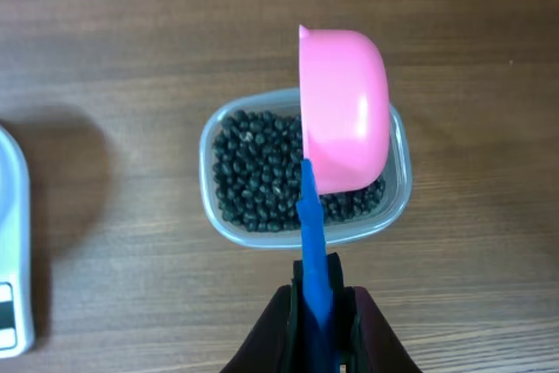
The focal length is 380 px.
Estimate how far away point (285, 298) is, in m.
0.083
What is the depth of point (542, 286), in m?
0.355
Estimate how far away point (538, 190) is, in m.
0.370
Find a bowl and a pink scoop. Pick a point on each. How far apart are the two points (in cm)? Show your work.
Bowl: pixel (279, 101), depth: about 29.8 cm
Pink scoop: pixel (345, 106), depth: about 13.7 cm
Offset across the image: about 5.2 cm
Depth offset = 29.8 - 13.7 = 16.1 cm
Distance = sqrt(offset across the image^2 + depth offset^2) = sqrt(5.2^2 + 16.1^2) = 16.9 cm
